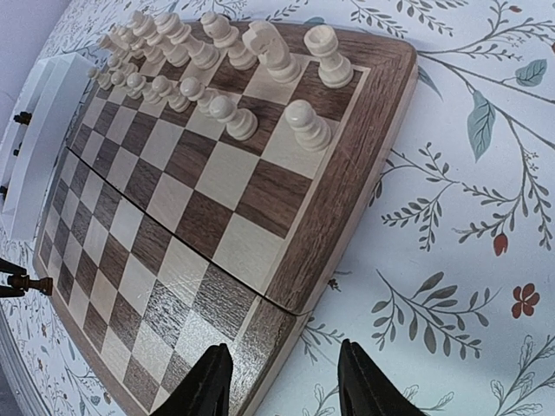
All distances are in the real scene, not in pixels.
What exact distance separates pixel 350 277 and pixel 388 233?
0.03m

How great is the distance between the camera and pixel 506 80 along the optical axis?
12.0cm

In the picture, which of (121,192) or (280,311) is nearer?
(280,311)

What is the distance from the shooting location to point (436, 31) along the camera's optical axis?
14.1 cm

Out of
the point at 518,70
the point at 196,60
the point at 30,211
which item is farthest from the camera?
the point at 30,211

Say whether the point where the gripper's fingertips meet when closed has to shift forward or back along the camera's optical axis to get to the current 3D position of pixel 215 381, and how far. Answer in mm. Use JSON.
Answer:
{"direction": "back", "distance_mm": 17}

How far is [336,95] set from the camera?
0.13m

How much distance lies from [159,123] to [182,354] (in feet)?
0.48

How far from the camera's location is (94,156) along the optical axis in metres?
0.21

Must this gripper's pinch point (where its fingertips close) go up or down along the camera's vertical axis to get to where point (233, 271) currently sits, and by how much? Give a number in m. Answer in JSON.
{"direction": "up", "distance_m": 0.021}

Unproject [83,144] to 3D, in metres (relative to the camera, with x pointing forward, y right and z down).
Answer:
(0.229, -0.181, -0.057)

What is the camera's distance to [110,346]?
0.17 m

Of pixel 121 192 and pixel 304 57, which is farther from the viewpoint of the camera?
pixel 121 192

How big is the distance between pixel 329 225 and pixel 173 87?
0.403ft

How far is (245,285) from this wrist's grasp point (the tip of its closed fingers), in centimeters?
4.7

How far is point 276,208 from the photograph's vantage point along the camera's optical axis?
0.14m

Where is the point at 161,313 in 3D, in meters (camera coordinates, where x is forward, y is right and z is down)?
(0.153, -0.067, 0.062)

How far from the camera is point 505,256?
0.11 meters

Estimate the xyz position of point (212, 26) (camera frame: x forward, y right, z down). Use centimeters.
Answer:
(12.8, -3.4, -9.1)

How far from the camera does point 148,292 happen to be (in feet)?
0.53

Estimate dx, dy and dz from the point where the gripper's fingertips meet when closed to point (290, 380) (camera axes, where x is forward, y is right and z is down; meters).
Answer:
(0.048, 0.005, 0.042)

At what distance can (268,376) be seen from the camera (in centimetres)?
12.8

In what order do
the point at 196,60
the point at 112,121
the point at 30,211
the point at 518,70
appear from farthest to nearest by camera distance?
the point at 30,211
the point at 112,121
the point at 196,60
the point at 518,70

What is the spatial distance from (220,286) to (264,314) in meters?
0.03

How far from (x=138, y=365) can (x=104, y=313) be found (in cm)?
4.8

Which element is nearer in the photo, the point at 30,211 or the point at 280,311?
the point at 280,311

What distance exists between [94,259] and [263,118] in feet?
0.53
